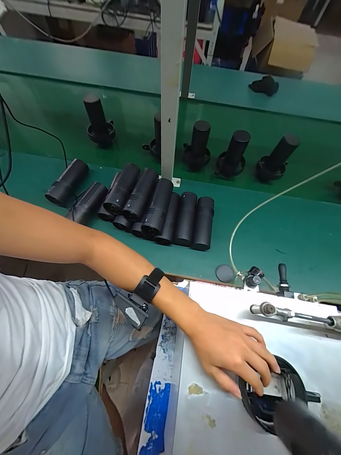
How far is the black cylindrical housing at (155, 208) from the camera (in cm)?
52.4
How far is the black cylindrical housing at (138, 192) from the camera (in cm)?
53.2
